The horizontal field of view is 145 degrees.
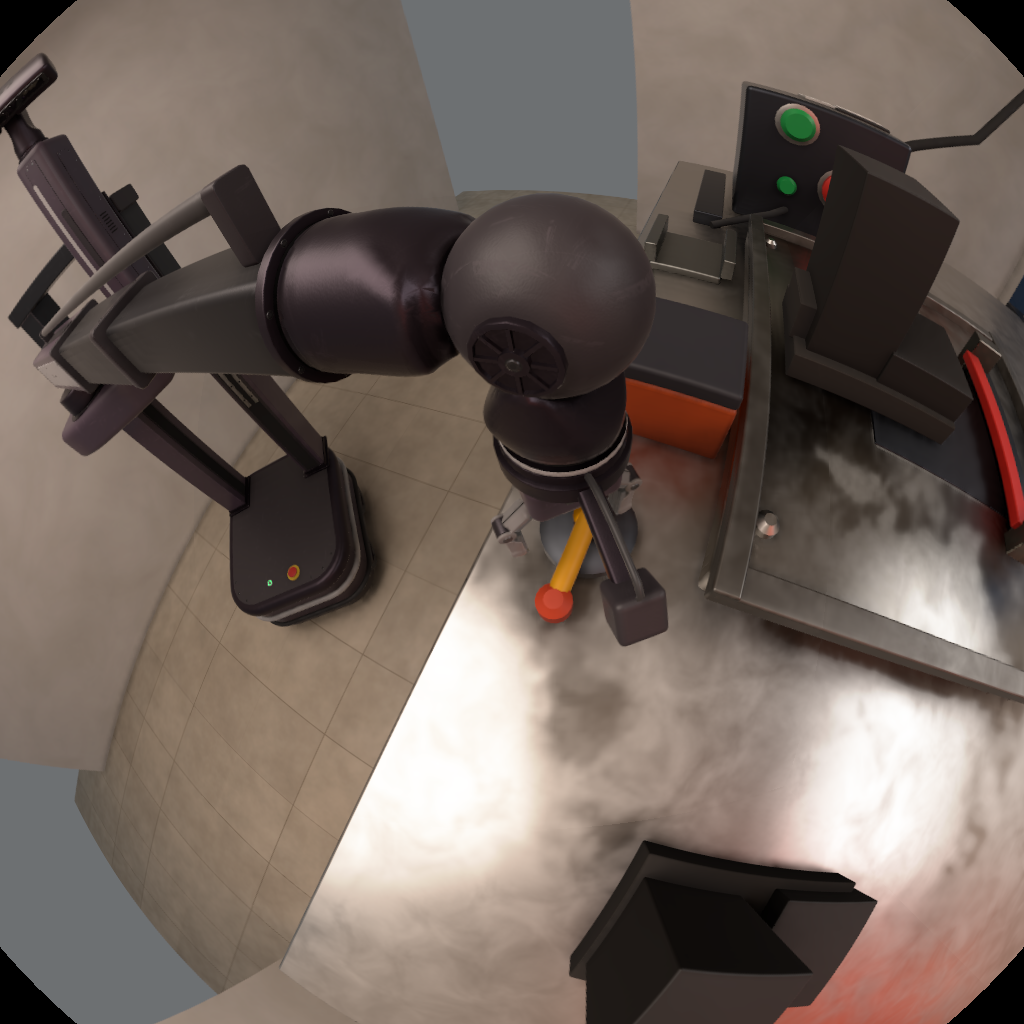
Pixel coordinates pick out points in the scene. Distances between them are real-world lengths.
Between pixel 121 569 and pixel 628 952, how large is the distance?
2117 millimetres

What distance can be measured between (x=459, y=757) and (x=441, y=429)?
4.584ft

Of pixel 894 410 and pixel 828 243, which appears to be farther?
pixel 894 410

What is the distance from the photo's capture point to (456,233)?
0.119 m

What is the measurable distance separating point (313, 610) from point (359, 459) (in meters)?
0.659

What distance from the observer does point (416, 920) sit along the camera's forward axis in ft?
0.741

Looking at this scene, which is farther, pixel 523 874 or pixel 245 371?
pixel 523 874

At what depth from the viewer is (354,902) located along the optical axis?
0.236 m

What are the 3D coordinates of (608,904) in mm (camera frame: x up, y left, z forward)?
(-320, -79, 213)

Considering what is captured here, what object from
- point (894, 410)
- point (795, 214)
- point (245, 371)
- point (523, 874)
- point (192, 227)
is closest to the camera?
point (245, 371)

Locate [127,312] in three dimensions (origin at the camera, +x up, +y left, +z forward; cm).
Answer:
(15.2, 29.4, 18.1)

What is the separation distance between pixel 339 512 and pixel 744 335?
3.699 ft

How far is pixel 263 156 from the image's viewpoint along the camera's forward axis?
3.559ft

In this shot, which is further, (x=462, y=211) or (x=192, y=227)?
(x=462, y=211)

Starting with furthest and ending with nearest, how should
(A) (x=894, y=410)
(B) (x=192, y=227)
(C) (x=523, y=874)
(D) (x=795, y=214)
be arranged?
(B) (x=192, y=227) → (D) (x=795, y=214) → (A) (x=894, y=410) → (C) (x=523, y=874)

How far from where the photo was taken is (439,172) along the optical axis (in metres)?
2.129

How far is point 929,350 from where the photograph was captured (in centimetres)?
25.8

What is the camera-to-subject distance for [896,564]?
0.845 ft

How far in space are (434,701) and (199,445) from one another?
122.8 cm

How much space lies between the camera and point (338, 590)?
1126 millimetres

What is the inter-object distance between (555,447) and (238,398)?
1.078 metres

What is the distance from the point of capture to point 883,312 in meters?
0.241

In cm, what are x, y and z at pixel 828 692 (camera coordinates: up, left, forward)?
(-16.5, -28.9, 26.4)
